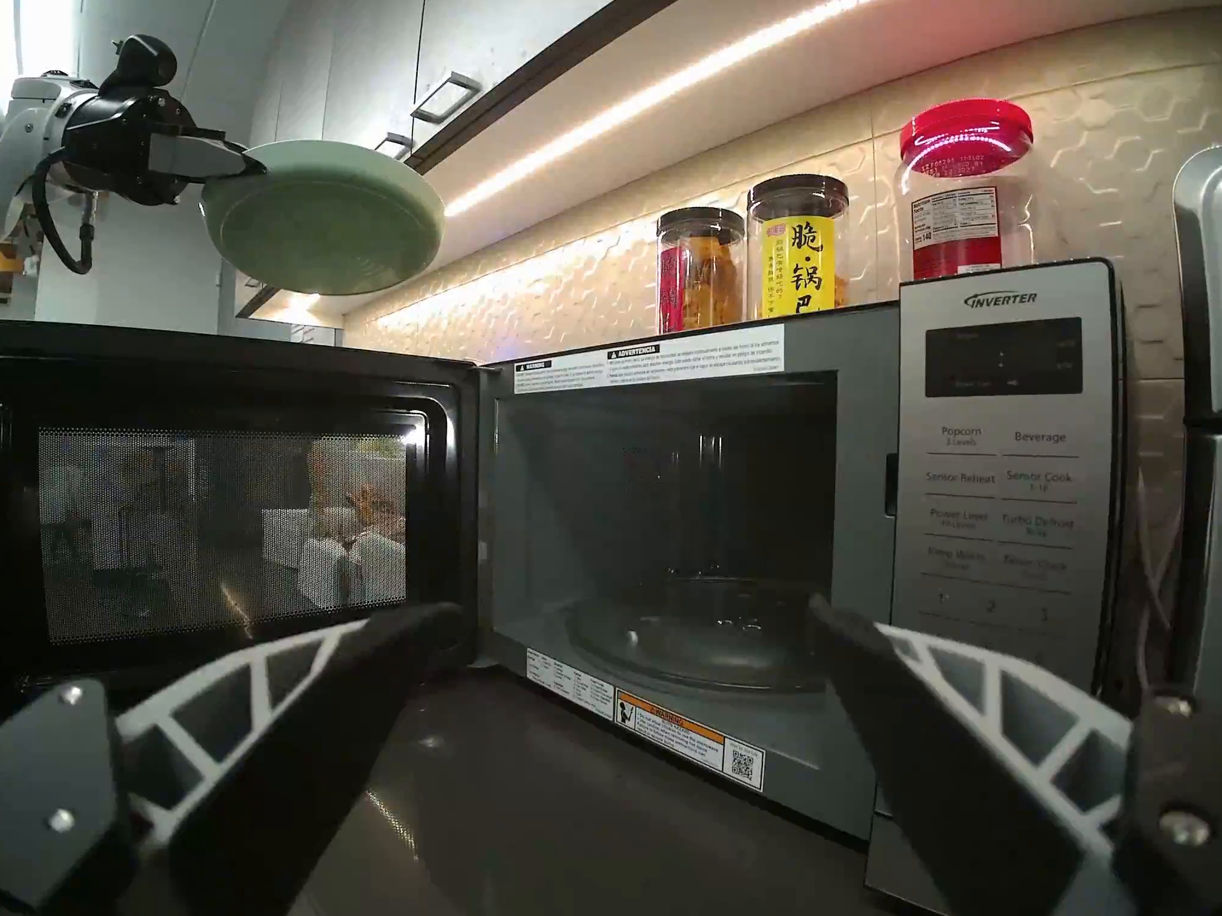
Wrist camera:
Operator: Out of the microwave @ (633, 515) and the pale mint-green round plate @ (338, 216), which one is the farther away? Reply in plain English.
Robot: It's the microwave.
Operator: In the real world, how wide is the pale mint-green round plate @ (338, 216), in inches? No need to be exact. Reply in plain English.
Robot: 7 inches wide.
